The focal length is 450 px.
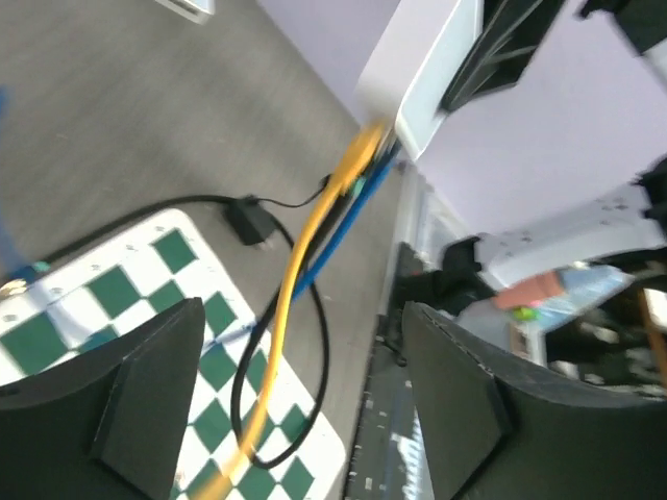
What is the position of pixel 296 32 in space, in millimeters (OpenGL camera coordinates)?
(-61, 352, -725)

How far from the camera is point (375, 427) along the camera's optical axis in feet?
1.865

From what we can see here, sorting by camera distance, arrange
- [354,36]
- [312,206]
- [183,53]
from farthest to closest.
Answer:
[354,36] → [312,206] → [183,53]

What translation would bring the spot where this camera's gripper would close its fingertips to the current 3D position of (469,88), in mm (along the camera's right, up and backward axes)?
(90, 113, -117)

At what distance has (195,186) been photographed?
0.474 metres

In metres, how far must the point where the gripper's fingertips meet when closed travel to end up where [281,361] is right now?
0.357

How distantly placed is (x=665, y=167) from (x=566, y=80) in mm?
299

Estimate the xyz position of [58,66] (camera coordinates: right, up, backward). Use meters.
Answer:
(-0.252, 0.169, -0.396)

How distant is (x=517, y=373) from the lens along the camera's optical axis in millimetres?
84

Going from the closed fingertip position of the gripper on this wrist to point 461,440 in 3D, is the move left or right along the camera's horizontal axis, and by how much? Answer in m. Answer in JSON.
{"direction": "right", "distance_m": 0.037}

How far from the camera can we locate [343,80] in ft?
2.499

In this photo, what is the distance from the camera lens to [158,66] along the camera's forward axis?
0.486 metres

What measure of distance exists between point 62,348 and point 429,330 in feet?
1.041

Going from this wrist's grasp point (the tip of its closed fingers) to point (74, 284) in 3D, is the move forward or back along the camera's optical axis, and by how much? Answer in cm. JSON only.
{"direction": "forward", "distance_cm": 19.8}

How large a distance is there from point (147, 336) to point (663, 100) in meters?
0.859

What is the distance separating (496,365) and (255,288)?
422 millimetres

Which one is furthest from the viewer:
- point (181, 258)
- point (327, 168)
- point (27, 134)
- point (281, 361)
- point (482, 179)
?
point (482, 179)

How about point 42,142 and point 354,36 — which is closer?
point 42,142

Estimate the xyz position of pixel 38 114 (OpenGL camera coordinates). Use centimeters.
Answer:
(-25.2, 11.6, -36.8)

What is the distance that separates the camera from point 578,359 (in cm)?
323.8

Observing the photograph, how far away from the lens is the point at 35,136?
36.1cm

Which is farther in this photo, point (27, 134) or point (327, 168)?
point (327, 168)

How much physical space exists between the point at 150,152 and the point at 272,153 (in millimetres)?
181

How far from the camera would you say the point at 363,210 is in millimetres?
713

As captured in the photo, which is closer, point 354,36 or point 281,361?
point 281,361

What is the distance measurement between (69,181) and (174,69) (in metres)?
0.203

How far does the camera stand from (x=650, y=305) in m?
2.675
